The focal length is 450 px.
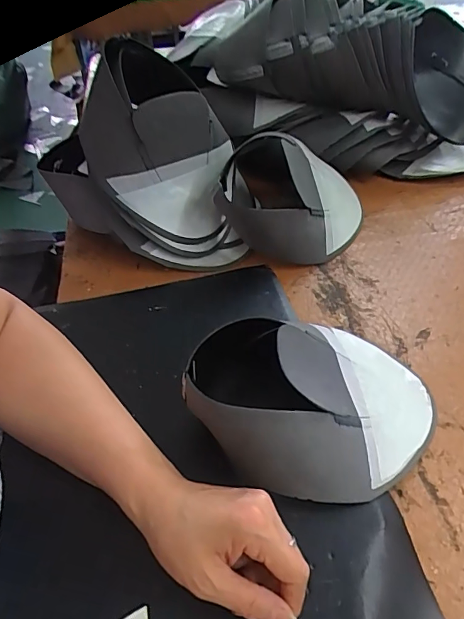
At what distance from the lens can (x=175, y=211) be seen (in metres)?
0.575

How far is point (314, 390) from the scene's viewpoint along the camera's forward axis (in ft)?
1.256

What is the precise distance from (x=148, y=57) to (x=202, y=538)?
20.12 inches

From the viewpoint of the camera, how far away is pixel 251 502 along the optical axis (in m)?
0.309

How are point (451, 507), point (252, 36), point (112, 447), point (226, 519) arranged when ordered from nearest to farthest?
point (226, 519) < point (112, 447) < point (451, 507) < point (252, 36)

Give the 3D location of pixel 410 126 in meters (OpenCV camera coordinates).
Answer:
(0.283, -0.291, 0.722)

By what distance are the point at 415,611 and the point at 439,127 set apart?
0.698 meters

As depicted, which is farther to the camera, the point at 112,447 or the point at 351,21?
the point at 351,21

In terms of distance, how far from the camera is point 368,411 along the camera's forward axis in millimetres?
419

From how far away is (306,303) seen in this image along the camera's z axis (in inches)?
21.54

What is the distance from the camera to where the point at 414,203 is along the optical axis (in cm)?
68.7

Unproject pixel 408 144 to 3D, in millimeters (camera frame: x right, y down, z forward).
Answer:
(277, -259, 715)

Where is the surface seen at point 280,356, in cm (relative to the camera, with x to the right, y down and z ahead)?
(4.3, 4.1, 40.1)

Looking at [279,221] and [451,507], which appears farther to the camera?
[279,221]

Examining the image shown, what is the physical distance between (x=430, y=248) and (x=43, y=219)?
1.658 metres

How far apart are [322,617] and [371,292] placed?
355mm

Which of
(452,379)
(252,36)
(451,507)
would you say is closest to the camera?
(451,507)

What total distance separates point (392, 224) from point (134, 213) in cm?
36.1

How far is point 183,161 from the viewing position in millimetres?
558

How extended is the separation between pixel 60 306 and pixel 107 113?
227mm

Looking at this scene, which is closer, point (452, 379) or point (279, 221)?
point (452, 379)

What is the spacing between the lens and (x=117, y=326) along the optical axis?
0.505 metres

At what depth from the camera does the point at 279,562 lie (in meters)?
0.292
